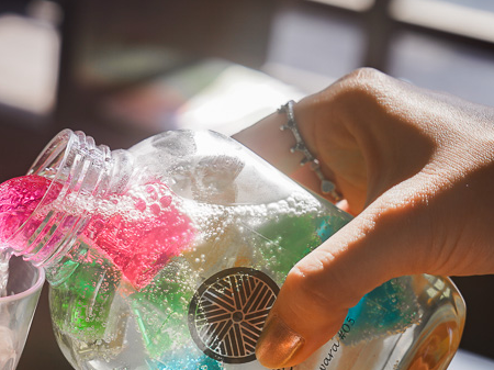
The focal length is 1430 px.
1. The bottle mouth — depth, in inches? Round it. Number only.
17
